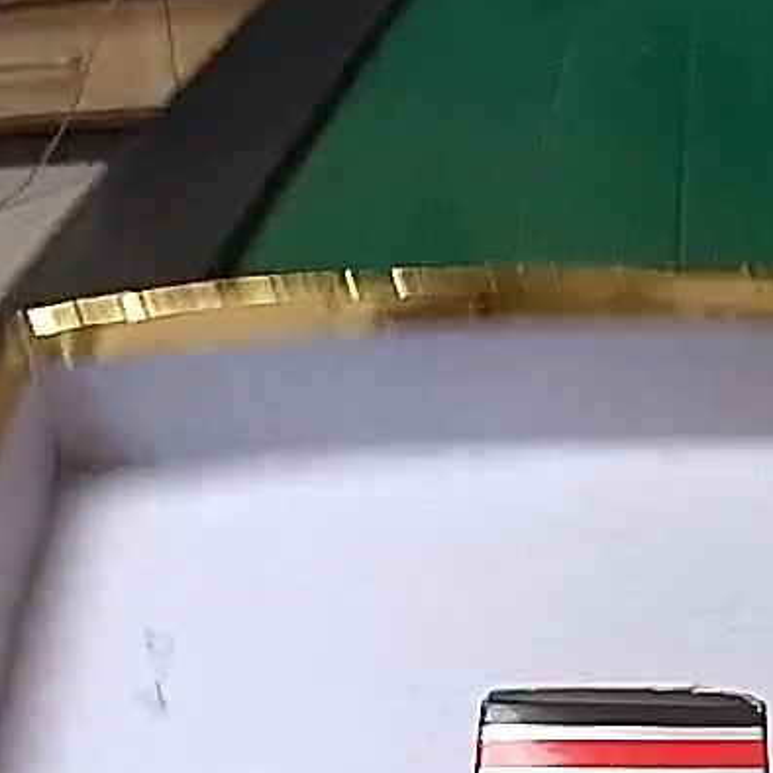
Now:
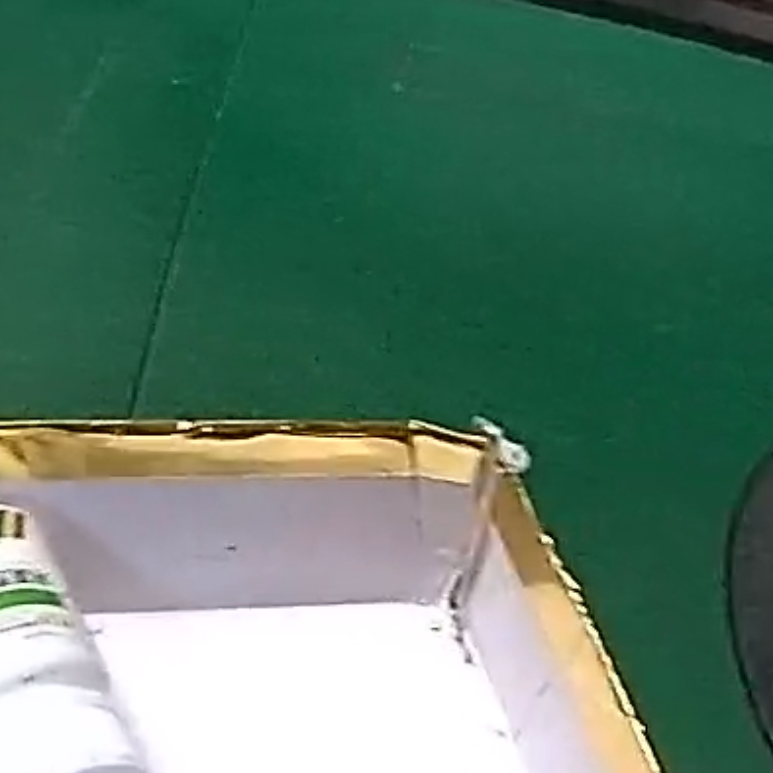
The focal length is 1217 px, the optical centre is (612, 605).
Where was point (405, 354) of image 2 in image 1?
out of view
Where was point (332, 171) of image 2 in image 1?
out of view
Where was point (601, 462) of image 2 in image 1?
out of view
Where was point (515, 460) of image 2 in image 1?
out of view
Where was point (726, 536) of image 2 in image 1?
out of view
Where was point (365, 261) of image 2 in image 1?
out of view
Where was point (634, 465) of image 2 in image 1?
out of view
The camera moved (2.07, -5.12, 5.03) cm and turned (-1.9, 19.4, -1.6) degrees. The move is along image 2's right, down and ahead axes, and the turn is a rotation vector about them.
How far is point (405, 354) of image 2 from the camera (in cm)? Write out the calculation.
Same point in image 1: out of view, so can't triangulate
Estimated depth: about 31.6 cm
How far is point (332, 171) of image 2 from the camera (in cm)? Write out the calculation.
Same point in image 1: out of view, so can't triangulate
Estimated depth: about 36.9 cm
